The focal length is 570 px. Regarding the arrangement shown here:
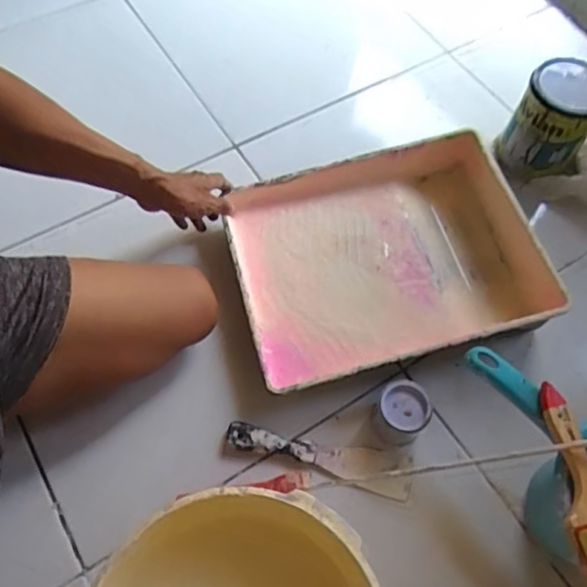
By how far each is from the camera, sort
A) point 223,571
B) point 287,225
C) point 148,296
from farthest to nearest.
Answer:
point 287,225 > point 148,296 > point 223,571

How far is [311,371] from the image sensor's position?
66.2 cm

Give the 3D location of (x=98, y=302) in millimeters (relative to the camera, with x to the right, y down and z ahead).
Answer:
(-186, 9, 540)

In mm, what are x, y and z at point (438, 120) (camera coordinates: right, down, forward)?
(272, -323, 1056)

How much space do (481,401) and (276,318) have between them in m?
0.261

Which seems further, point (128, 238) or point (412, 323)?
point (128, 238)

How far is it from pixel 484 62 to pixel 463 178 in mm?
290

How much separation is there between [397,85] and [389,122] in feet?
0.331

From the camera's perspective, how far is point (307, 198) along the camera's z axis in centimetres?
76.5

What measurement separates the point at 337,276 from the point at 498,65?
1.624ft

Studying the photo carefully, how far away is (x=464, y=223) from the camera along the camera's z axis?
2.624ft

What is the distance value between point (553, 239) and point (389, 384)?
0.421 metres

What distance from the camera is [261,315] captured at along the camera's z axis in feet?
2.246

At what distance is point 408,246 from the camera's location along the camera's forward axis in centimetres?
74.5

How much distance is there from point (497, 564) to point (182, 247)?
526mm

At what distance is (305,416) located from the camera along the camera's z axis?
64.2 cm

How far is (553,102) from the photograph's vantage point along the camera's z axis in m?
0.749

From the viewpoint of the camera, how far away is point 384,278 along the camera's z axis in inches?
28.45

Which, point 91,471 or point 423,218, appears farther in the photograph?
point 423,218

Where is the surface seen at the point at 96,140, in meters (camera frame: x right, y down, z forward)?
(-0.181, -0.140, 0.519)

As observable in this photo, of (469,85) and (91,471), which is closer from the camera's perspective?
(91,471)

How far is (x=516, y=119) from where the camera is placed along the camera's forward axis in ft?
2.555

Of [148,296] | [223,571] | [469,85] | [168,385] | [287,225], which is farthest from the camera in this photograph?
[469,85]
